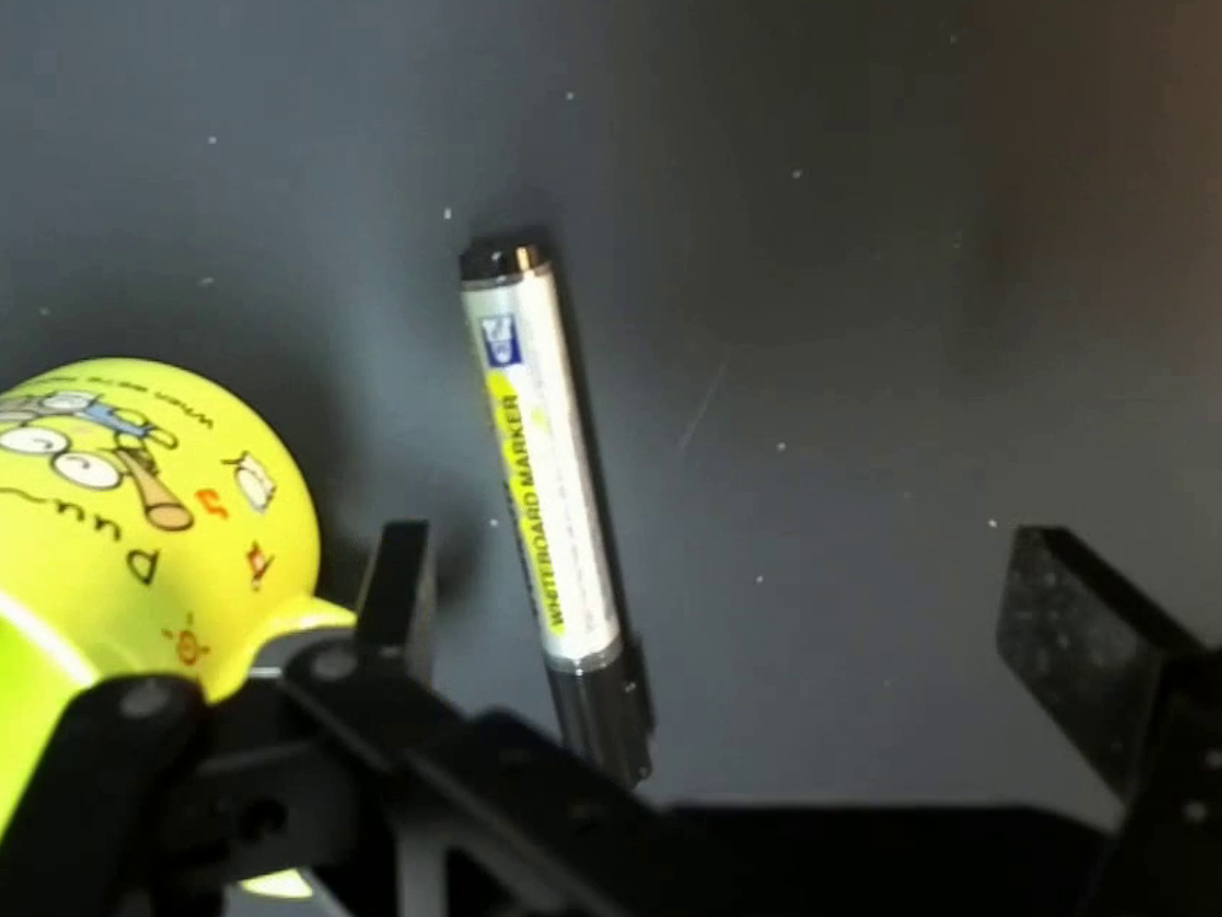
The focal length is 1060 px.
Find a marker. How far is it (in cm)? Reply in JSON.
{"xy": [544, 478], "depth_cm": 22.1}
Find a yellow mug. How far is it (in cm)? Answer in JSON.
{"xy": [70, 565], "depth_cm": 16.7}
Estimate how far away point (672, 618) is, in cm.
24.5
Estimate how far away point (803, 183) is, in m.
0.210
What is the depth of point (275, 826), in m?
0.115
